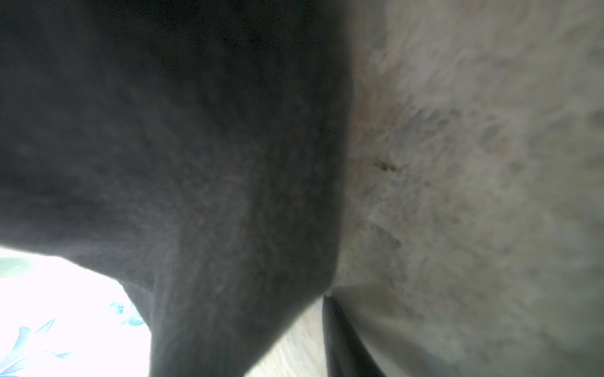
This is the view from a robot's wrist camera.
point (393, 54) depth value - 5.4 cm.
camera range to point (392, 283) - 7.0 cm.
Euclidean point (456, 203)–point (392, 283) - 3.3 cm.
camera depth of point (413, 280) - 6.4 cm.
